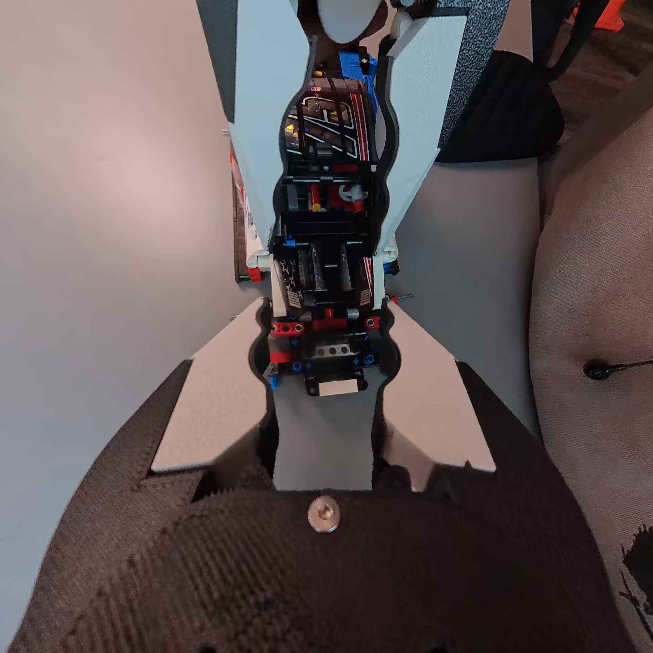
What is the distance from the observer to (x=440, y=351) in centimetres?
9.7

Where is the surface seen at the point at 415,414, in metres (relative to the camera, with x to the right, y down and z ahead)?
(0.024, 0.024, 0.074)

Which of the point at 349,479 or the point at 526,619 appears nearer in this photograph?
the point at 526,619

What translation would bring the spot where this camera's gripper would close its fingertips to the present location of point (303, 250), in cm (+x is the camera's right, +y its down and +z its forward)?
(-1.4, -3.2, 1.5)

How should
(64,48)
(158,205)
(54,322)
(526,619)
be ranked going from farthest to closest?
(64,48) → (158,205) → (54,322) → (526,619)

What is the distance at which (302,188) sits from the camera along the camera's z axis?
0.606ft

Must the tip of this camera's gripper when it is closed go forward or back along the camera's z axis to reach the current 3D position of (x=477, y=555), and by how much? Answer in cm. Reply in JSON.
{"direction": "back", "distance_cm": 10.7}

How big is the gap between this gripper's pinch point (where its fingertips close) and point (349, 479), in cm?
12.1

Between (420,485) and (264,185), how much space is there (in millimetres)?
132

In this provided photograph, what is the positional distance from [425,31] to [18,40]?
0.36 metres

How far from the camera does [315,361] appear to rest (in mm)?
179

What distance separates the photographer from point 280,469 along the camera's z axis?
0.18m

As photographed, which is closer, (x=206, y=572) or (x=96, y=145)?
(x=206, y=572)

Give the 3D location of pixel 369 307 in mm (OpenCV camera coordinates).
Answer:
(25, -11, 158)

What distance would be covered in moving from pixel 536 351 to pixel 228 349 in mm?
230

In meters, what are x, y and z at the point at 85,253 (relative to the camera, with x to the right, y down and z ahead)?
(-0.173, -0.052, 0.197)

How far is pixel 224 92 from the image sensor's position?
4.06 inches

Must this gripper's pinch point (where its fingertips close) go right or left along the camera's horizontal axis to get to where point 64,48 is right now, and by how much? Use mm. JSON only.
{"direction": "left", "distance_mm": 229}

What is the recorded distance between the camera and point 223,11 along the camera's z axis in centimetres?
8.9

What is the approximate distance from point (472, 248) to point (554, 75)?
3.363 ft

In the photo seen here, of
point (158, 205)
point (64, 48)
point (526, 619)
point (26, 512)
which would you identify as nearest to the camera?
point (526, 619)

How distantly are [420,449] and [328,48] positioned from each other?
18.5cm

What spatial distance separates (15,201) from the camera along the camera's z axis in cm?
19.9

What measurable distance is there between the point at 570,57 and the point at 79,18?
1119mm

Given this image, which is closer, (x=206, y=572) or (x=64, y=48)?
(x=206, y=572)

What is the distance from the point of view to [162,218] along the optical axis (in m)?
0.21

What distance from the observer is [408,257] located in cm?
23.4
